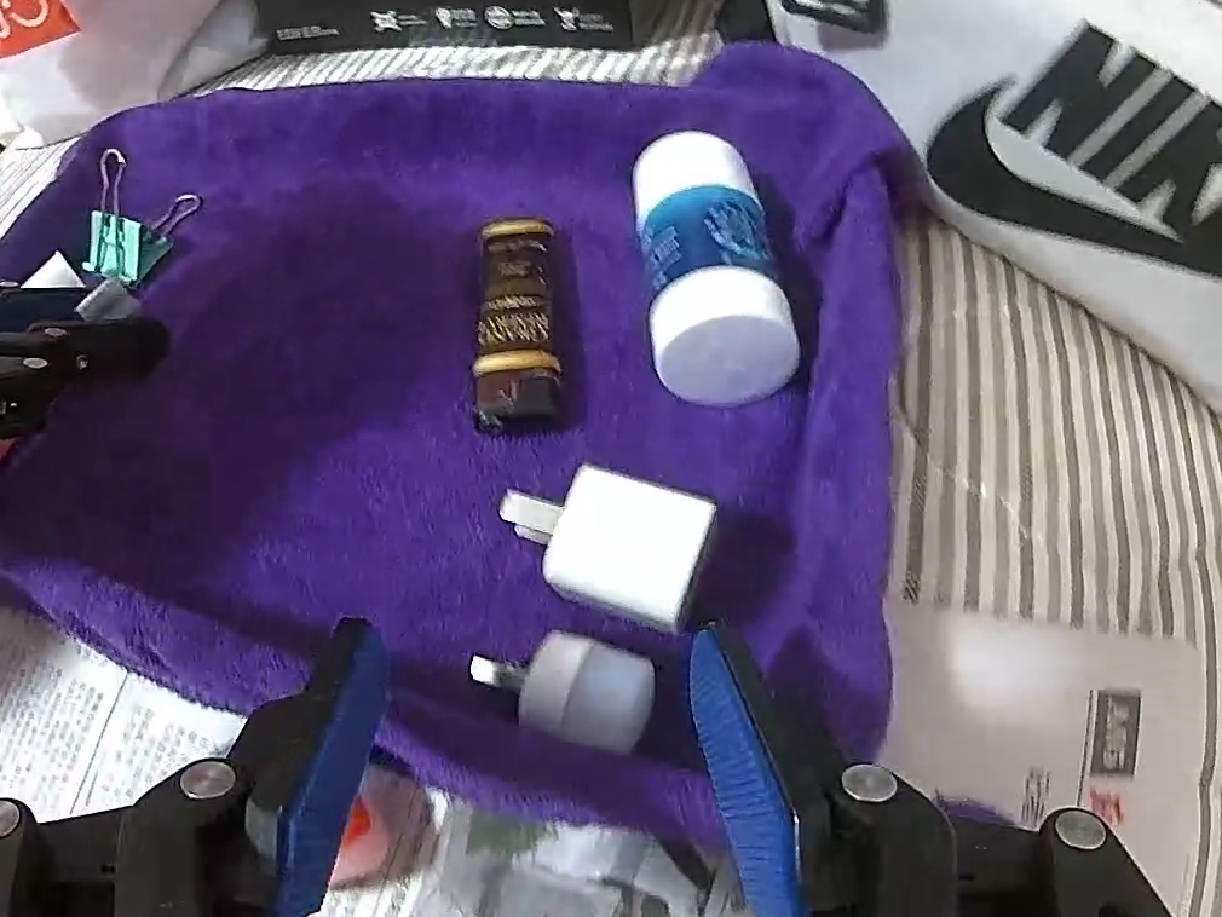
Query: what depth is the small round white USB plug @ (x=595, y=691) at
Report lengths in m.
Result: I'd say 0.134 meters.
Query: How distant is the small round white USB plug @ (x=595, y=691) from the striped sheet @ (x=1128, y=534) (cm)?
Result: I get 15.3 centimeters.
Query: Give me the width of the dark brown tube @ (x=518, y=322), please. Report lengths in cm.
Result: I'd say 2.2 centimeters.
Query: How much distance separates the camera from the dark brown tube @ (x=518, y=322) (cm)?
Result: Around 20.4 centimeters.
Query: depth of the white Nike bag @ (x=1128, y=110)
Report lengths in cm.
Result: It's 13.5 centimeters away.
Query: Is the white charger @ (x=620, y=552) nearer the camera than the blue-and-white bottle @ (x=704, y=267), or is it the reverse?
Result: The white charger is the nearer one.
